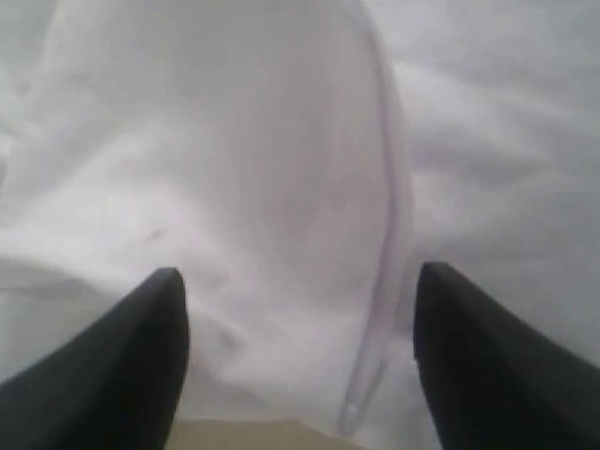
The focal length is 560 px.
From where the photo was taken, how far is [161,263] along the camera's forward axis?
0.171 metres

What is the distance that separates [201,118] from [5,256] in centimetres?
7.8

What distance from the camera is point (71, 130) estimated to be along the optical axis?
174 mm

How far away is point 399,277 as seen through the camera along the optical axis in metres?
0.156

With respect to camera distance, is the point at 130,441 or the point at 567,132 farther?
the point at 567,132

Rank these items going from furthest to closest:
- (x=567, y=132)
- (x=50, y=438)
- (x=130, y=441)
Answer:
1. (x=567, y=132)
2. (x=130, y=441)
3. (x=50, y=438)

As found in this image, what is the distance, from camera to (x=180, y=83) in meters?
0.166

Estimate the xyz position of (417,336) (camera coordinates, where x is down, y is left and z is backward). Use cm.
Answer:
(2.1, -2.3, -10.9)

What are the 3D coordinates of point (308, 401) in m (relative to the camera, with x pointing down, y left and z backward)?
(0.051, -0.002, -0.165)

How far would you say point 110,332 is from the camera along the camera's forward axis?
0.092 m

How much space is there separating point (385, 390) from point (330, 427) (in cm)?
2.0

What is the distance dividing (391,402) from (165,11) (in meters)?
0.131

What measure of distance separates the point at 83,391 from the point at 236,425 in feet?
0.347

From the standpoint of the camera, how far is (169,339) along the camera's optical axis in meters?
0.120

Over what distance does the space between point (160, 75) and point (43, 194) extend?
54 mm

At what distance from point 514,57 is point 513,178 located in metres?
0.031

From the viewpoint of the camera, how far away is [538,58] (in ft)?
0.469

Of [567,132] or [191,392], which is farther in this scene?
[191,392]

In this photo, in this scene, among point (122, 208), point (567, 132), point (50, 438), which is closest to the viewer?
point (50, 438)

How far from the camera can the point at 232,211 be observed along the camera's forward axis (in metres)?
0.166

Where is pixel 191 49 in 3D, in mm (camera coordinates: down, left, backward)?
(-52, 32, -164)

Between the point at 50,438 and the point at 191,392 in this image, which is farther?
the point at 191,392

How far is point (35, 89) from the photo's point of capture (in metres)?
0.175
